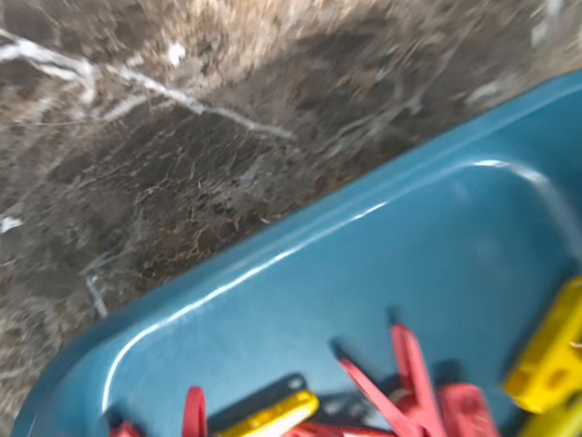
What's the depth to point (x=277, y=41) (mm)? 199 millimetres.
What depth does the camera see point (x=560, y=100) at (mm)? 159 millimetres.
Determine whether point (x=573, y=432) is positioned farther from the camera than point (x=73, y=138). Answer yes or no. Yes.
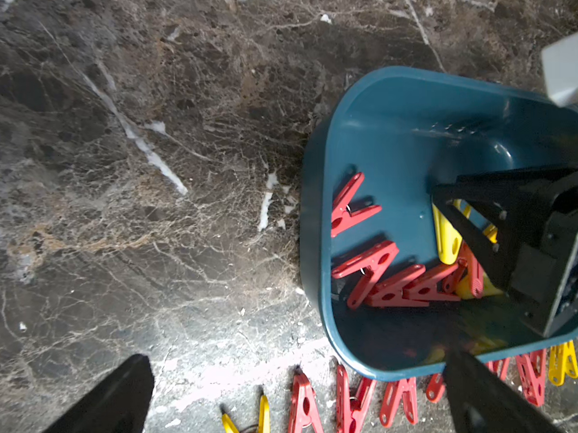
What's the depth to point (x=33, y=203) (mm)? 168 millimetres.
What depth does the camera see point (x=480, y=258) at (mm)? 204 millimetres.
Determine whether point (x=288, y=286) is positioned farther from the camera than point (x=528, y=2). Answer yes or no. No.
